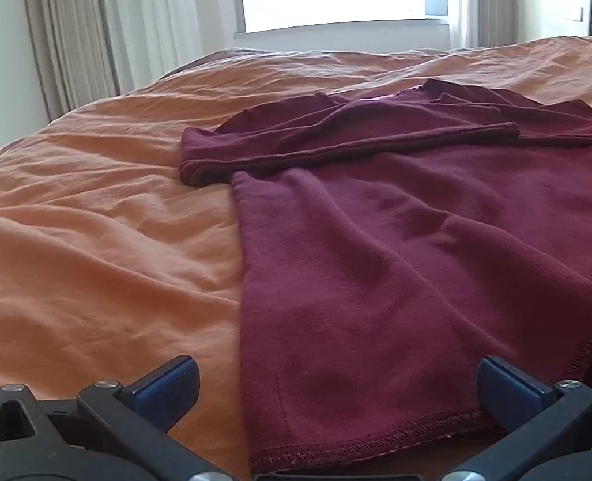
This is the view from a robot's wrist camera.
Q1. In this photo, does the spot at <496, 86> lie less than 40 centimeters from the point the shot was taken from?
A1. Nope.

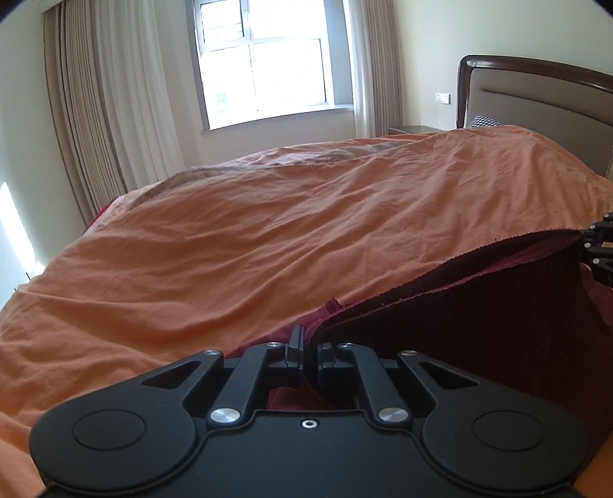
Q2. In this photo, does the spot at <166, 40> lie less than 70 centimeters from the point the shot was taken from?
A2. Nope.

